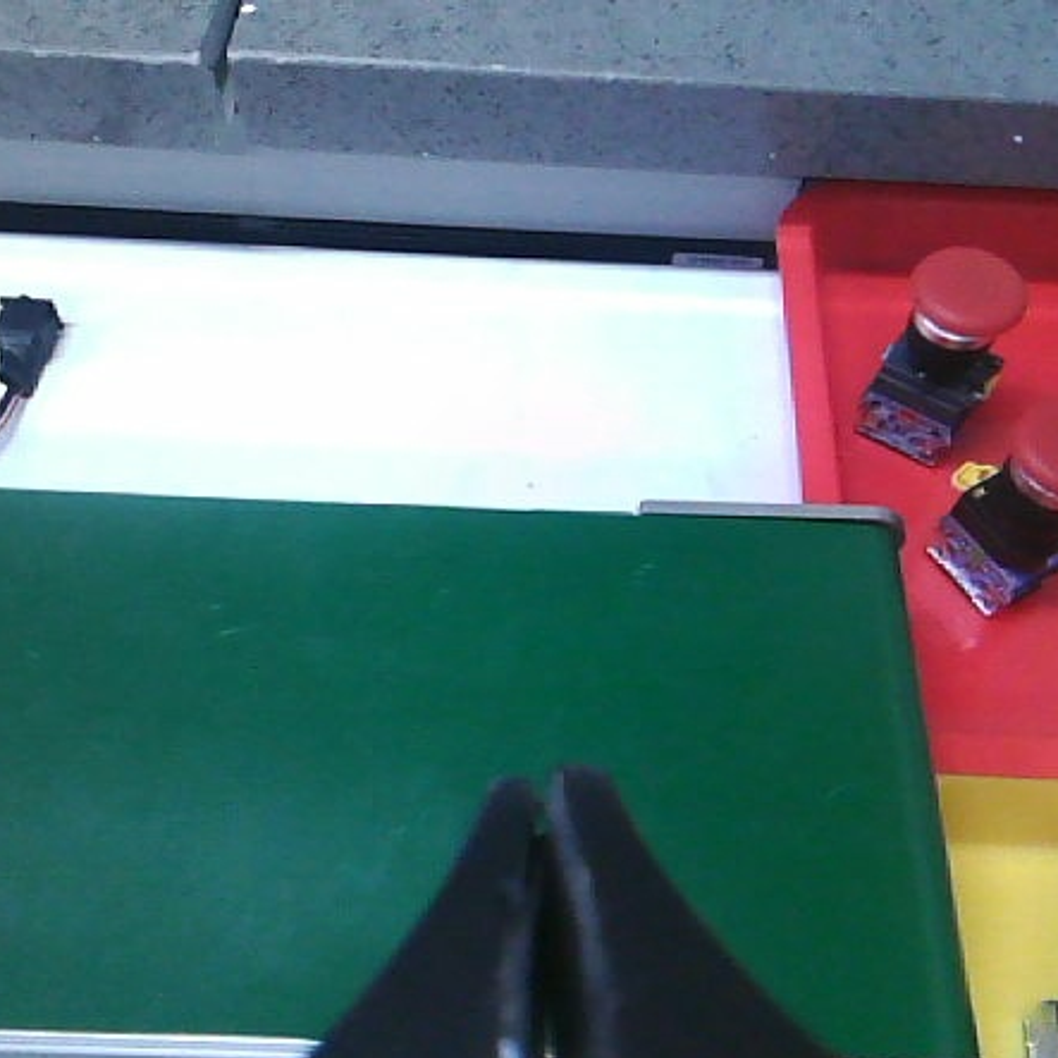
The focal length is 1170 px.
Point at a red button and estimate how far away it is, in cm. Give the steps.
Location: (970, 292)
Edges: (918, 267), (1019, 318)
Span in pixels = √((1019 - 918)² + (318 - 267)²) = 113 px
Actual span ≈ 3.6 cm
Depth = focal length · actual span / span in pixels = 1170 · 3.6 / 113 = 37.3 cm
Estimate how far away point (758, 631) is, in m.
0.327
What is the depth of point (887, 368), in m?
0.421
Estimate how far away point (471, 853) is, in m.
0.095
